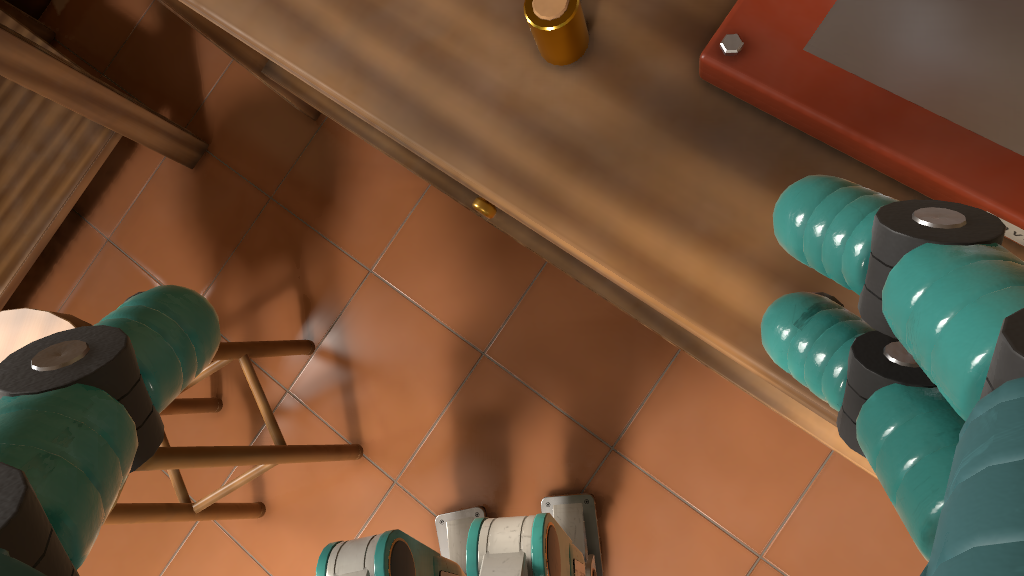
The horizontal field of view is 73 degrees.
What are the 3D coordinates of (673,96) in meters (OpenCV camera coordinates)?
(0.107, -0.127, 0.461)

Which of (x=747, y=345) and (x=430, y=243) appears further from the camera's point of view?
(x=430, y=243)

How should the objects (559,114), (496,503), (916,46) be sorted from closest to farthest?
(916,46)
(559,114)
(496,503)

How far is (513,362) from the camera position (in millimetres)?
1338

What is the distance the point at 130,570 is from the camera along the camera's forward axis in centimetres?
145.8

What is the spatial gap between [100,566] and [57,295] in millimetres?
625

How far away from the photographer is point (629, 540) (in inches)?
48.51

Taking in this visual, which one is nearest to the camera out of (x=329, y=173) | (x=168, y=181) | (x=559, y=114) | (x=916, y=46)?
(x=916, y=46)

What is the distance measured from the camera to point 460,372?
136.0 centimetres

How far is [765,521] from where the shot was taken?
3.887 ft

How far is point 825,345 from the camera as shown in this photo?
118 mm

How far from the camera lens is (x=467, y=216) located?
141.4cm

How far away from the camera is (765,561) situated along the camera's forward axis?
3.859ft

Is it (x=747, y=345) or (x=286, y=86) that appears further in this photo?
(x=286, y=86)

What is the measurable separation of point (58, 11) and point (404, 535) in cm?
169.2

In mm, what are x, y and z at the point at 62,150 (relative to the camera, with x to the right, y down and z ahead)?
(-915, -280, 1414)

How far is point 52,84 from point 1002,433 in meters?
1.491

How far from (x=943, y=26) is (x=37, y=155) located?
1.603m

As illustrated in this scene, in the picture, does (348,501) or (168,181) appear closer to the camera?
(348,501)

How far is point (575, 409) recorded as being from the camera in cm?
129.5

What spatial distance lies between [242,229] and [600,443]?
90.5 cm

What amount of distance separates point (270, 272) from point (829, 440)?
3.706 ft

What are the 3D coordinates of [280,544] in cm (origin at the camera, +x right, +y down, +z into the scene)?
(-46.3, 51.3, 138.8)
